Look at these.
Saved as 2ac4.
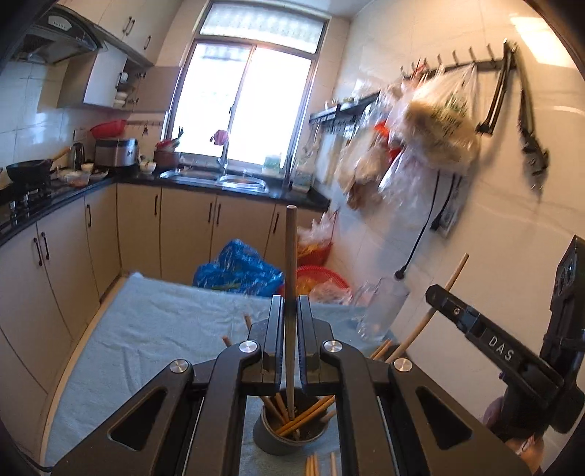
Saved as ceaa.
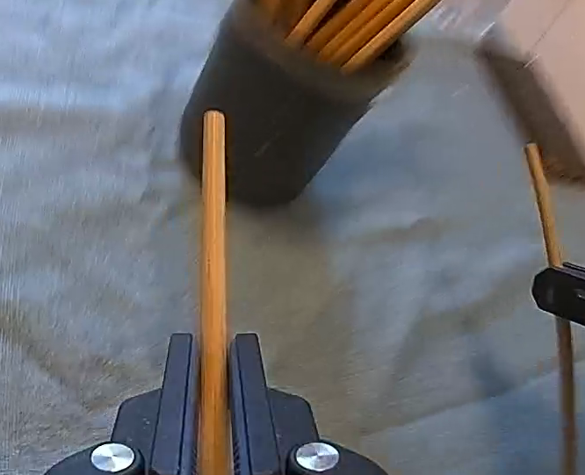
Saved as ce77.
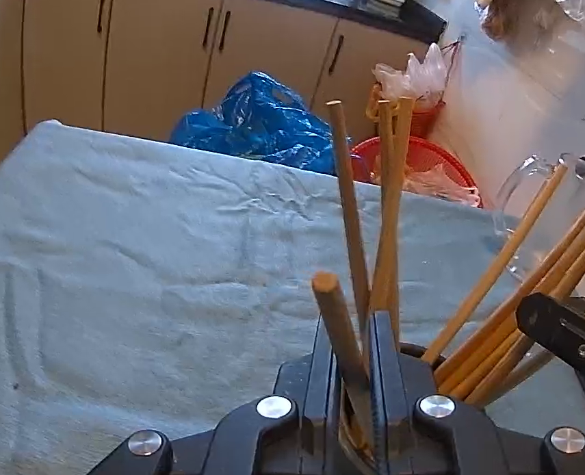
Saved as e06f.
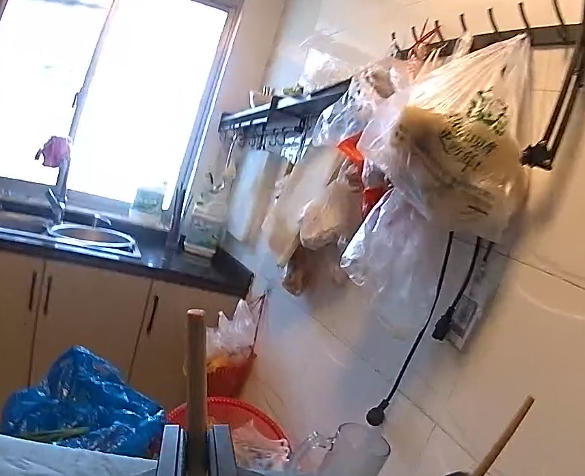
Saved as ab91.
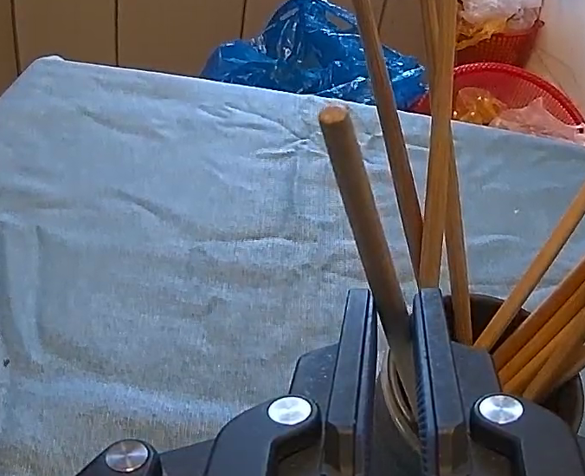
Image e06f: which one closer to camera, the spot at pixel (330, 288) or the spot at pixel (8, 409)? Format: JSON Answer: {"value": "spot at pixel (8, 409)"}
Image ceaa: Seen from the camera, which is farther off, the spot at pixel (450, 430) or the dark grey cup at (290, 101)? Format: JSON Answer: {"value": "spot at pixel (450, 430)"}
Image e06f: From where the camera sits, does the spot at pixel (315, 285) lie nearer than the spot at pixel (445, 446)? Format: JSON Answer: {"value": false}
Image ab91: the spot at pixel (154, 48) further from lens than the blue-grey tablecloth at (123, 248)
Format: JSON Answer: {"value": true}
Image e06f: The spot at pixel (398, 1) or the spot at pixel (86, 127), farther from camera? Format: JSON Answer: {"value": "spot at pixel (86, 127)"}
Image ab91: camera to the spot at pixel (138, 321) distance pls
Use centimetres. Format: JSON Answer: {"value_cm": 30.1}
